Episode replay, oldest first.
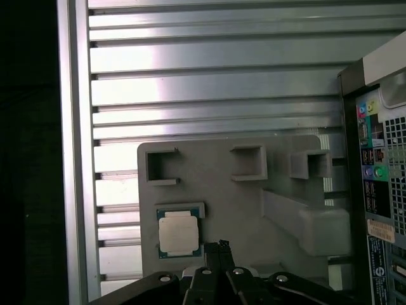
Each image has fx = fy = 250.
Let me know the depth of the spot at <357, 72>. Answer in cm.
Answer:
Close to 26.2 cm.
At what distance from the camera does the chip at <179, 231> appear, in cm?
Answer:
Depth: 27.7 cm.
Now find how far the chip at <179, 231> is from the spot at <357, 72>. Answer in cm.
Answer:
The distance is about 25.5 cm.
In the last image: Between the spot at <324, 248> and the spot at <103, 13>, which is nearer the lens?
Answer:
The spot at <324, 248> is in front.
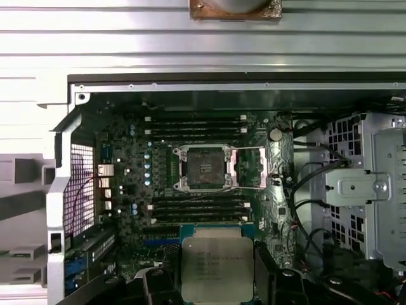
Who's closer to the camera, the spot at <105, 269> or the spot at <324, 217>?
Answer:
Looks like the spot at <105, 269>.
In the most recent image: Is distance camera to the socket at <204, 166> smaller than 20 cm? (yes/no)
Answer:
no
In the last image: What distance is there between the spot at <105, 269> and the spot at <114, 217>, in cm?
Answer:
roughly 7.7 cm
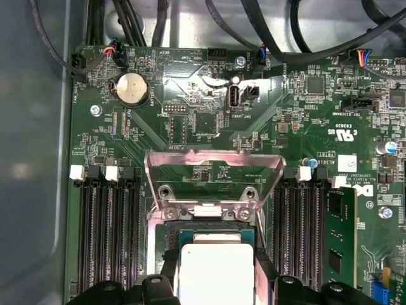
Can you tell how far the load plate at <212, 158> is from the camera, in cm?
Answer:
16.6 cm.
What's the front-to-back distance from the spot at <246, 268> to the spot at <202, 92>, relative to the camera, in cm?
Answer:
Something like 2.3 cm.
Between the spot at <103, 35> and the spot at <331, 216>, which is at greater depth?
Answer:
The spot at <103, 35> is the farther one.
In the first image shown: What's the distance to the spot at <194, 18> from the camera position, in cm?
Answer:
The depth is 30.8 cm.
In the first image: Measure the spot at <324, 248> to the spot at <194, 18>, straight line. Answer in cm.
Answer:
~28.6 cm
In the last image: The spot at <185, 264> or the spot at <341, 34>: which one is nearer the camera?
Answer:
The spot at <185, 264> is nearer.
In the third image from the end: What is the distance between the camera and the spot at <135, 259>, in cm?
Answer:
The depth is 29.6 cm.
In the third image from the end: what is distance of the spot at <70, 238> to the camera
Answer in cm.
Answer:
Maybe 29.4 cm.
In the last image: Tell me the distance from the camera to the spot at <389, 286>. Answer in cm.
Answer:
Depth: 15.6 cm.
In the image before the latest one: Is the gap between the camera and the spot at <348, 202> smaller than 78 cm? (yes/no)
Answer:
yes
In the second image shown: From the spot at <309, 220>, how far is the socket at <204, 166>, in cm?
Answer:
They're about 19.9 cm apart.
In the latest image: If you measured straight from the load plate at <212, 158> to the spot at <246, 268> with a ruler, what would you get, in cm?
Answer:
Best guess: 6.9 cm.
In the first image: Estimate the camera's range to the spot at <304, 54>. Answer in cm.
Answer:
Maybe 30.9 cm.
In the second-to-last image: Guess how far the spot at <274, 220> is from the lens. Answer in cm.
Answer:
Close to 40.4 cm.
